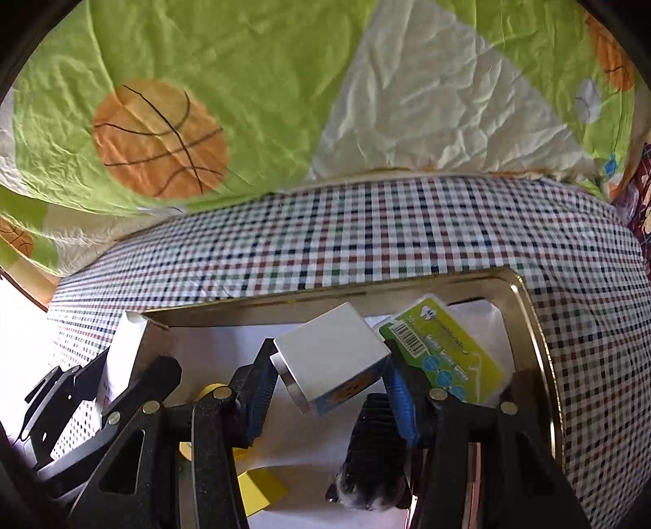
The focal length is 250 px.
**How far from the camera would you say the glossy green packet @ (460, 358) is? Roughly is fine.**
~0.11 meters

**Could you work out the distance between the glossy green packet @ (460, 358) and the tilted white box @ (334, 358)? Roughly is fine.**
~0.07 meters

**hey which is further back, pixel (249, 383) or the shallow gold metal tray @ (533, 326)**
the shallow gold metal tray @ (533, 326)

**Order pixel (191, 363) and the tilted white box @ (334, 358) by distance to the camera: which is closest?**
the tilted white box @ (334, 358)

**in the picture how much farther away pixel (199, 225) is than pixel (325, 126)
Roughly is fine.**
~0.10 meters

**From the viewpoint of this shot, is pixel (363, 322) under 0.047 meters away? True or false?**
false

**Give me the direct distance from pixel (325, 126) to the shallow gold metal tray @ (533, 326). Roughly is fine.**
~0.22 meters

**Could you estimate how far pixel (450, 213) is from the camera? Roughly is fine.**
~0.22 meters

